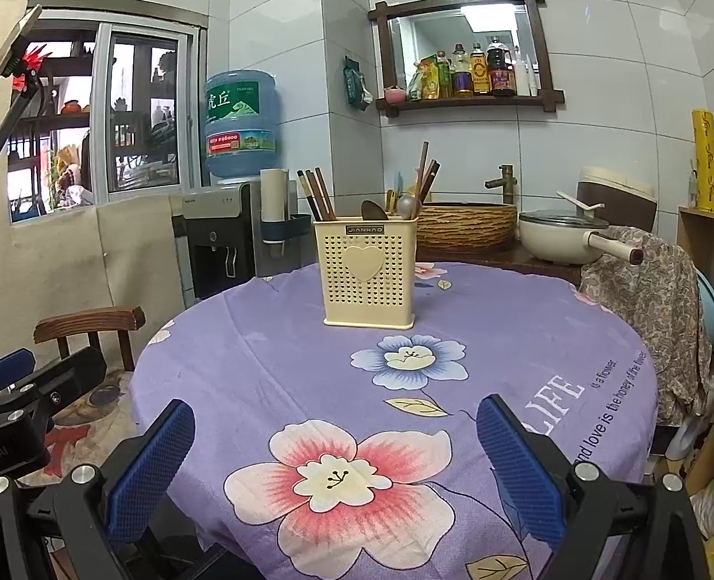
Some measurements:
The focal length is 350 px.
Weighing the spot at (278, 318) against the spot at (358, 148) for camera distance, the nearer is the spot at (278, 318).
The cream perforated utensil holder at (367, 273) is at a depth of 19.3 inches.
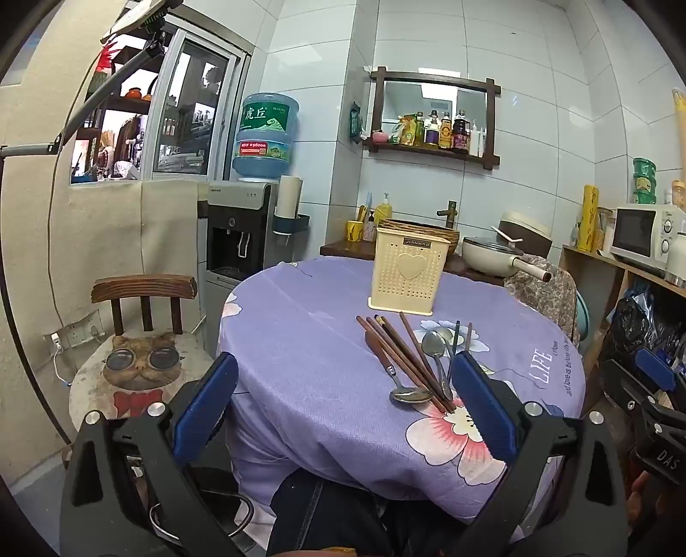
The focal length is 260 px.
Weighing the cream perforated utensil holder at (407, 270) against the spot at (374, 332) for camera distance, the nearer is the spot at (374, 332).
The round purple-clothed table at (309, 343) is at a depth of 14.5 inches.
